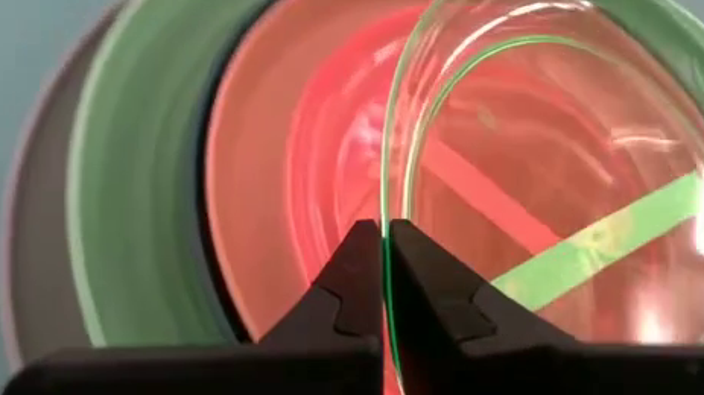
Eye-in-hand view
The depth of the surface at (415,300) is 76 mm.
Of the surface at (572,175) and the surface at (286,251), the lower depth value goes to the surface at (286,251).
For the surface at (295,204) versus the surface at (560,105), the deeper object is the surface at (560,105).
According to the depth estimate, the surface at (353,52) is 170 mm from the camera.
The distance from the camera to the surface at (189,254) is 148 mm.
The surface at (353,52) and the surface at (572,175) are 90 mm apart.
